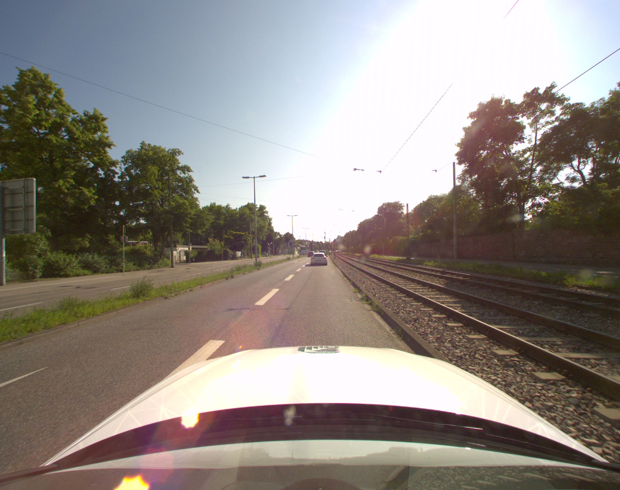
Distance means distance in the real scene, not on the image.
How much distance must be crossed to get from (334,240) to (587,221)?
32946mm

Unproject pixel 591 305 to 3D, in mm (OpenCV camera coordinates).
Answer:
(6979, 1476, 6067)

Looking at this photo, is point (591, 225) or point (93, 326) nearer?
point (93, 326)

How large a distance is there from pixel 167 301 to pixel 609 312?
11.0 m

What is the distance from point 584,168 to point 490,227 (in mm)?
7519

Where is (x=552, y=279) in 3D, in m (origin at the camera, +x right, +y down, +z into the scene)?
(9.59, 1.34, 9.74)

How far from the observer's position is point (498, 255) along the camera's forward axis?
69.0 ft

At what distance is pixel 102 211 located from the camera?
80.3 ft

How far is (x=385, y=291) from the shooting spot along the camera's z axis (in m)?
8.61

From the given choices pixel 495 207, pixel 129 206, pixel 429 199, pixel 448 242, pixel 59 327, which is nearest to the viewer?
pixel 59 327

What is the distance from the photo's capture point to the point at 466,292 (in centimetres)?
827

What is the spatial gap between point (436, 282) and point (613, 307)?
522 cm

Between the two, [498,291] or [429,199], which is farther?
[429,199]

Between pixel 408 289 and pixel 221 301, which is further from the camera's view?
pixel 408 289

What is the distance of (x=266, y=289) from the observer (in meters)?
9.93

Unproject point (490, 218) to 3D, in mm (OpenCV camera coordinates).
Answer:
(15730, -2266, 21651)

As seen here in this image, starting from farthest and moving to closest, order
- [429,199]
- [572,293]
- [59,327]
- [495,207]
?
1. [429,199]
2. [495,207]
3. [572,293]
4. [59,327]

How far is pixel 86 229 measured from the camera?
25.1m

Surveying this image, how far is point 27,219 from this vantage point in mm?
14064

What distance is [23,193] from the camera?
14.0 meters

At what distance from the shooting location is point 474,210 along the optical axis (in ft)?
81.2

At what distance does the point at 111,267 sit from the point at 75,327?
20914 millimetres

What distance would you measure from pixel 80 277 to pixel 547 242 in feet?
107
